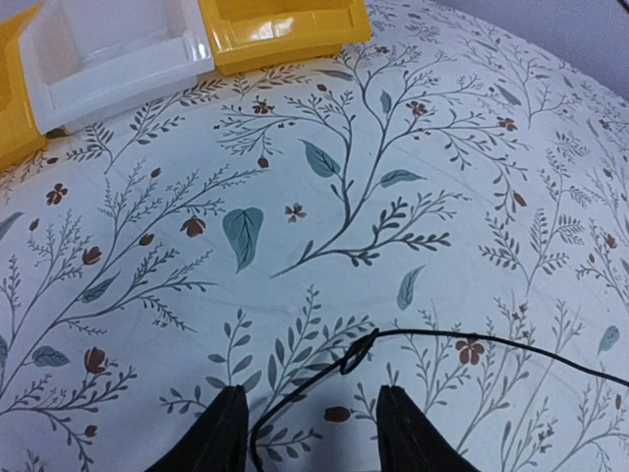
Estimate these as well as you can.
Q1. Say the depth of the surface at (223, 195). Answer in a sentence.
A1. The depth of the surface at (223, 195) is 165mm.

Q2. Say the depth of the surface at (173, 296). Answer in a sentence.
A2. The depth of the surface at (173, 296) is 134mm.

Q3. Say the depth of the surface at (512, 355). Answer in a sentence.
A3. The depth of the surface at (512, 355) is 124mm.

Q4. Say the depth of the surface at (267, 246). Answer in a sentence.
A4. The depth of the surface at (267, 246) is 150mm.

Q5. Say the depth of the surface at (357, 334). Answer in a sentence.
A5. The depth of the surface at (357, 334) is 129mm.

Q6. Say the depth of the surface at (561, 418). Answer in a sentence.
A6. The depth of the surface at (561, 418) is 106mm.

